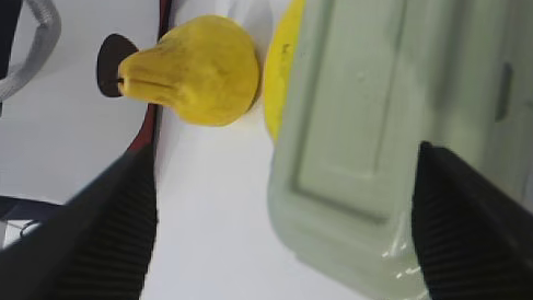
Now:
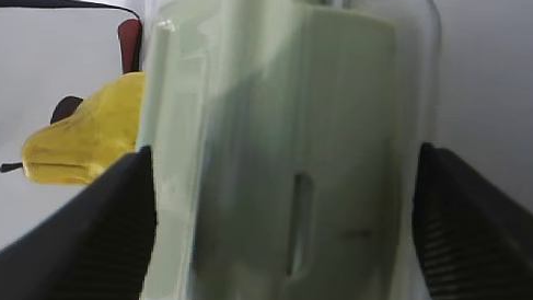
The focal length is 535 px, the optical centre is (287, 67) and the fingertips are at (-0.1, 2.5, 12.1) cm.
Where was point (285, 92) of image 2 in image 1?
[498, 13]
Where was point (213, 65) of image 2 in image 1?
out of view
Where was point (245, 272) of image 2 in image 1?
[460, 123]
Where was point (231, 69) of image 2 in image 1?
out of view
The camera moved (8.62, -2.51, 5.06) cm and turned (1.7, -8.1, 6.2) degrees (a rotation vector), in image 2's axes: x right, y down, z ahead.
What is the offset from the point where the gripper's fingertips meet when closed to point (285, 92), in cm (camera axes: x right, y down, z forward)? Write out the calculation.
In image 1: (498, 13)
Lens distortion: small
Without the rotation = (498, 13) rotated by (-1.7, 8.1, -6.2) degrees = (583, -2)
Disparity in x = 583 - 285 = 298 px
Pixels from centre = 583 - 287 = 296 px
Depth = (focal length × move right - pixels from centre × move ahead) / disparity = (535 × 8.62 - 296 × 5.06) / 298 = (4611.7 - 1497.76) / 298 = 3113.94 / 298 = 10.4 cm
Right of the camera = (x - centre x) × depth / focal length = (285 - 287) × 10.4 / 535 = 0.0 cm
Down from the camera = (y - centre y) × depth / focal length = (92 - 67) × 10.4 / 535 = 0.5 cm
Offset = (right, down, depth) - fingertips = (0.0, 0.5, 10.4) - (-0.1, 2.5, 12.1) = (0.1, -2.0, -1.7) cm
Would the fingertips close on that exact spot? no
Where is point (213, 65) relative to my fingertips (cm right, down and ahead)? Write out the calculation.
In image 1: out of view, so can't triangulate
Estimated depth ≈ 12.5 cm
Right of the camera = (x - centre x) × depth / focal length = (213 - 287) × 12.5 / 535 = -1.7 cm
Down from the camera = (y - centre y) × depth / focal length = (65 - 67) × 12.5 / 535 = 0.0 cm
Offset = (right, down, depth) - fingertips = (-1.7, 0.0, 12.5) - (-0.1, 2.5, 12.1) = (-1.6, -2.5, 0.4) cm
Would the fingertips close on that exact spot? no
